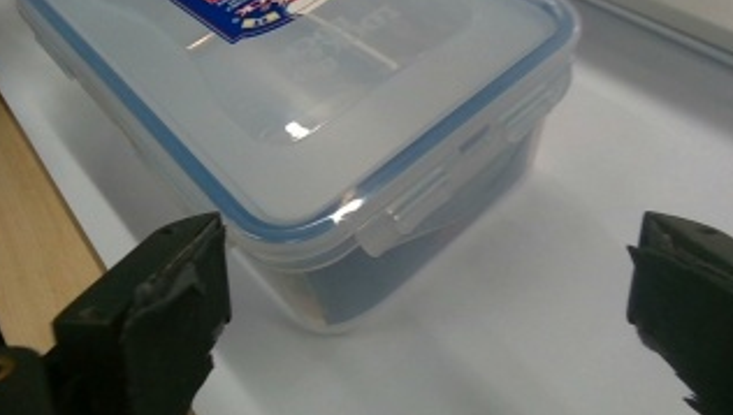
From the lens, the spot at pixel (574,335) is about 162 mm away.
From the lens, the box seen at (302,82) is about 151 mm away.
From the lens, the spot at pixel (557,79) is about 148 mm away.
